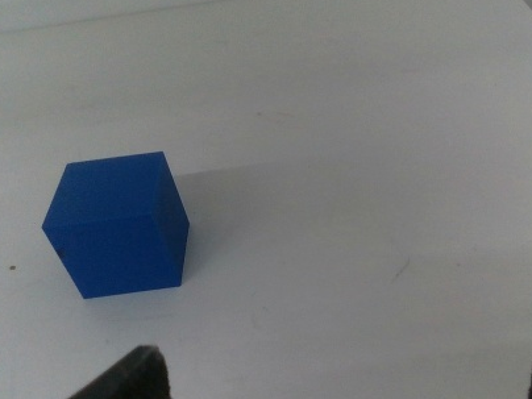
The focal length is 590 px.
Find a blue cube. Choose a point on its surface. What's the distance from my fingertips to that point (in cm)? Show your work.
Where the fingertips would meet: at (352, 385), depth ≈ 11.9 cm
Blue cube: at (116, 224), depth ≈ 27.6 cm
Forward = object depth - fingertip depth = 27.6 - 11.9 = 15.7 cm
Right of the fingertips ≈ -10.0 cm
Down from the fingertips ≈ -3.2 cm
Straight-line distance = √(forward² + right² + down²) = √(15.7² + (-10.0)² + (-3.2)²) = 18.9 cm
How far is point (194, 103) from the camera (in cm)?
44.7
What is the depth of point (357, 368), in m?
0.26
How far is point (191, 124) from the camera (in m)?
0.42
